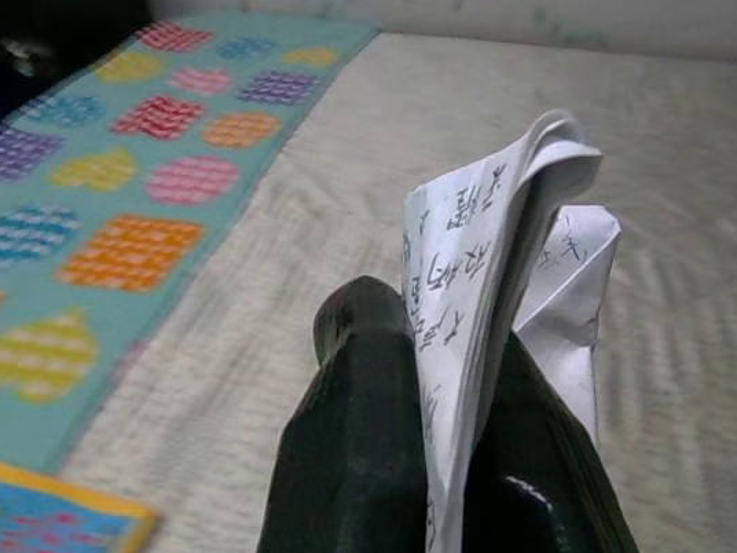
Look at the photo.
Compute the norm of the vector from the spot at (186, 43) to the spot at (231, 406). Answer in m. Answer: 0.966 m
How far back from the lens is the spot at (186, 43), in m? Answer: 1.197 m
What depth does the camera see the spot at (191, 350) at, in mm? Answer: 554 mm
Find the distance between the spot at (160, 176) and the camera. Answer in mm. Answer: 810 mm
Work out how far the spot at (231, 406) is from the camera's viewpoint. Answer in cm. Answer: 50.0 cm
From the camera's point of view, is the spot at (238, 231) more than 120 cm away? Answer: no
